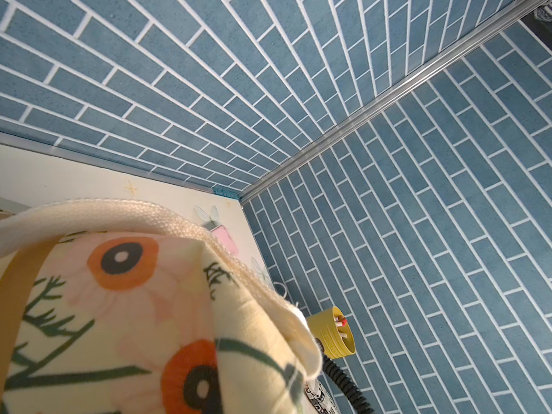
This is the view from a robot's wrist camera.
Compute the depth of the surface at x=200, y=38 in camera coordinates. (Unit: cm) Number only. 39.7
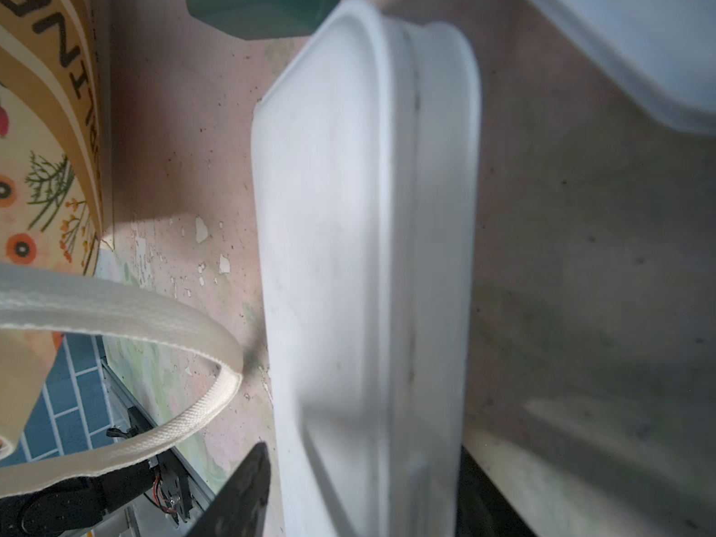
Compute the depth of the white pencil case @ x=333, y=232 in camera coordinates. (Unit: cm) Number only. 7.2
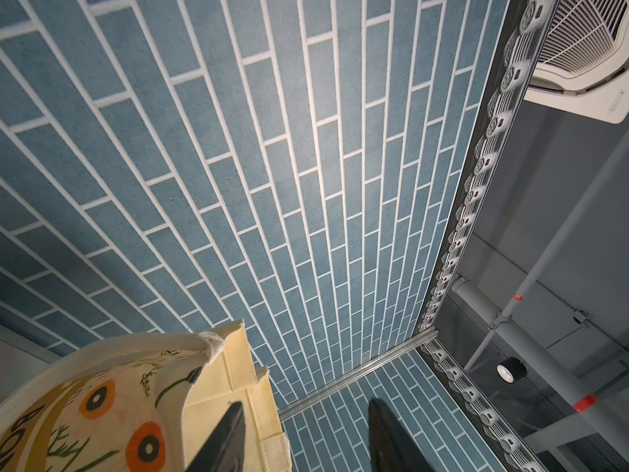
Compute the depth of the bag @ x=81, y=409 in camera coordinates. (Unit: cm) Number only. 18.1
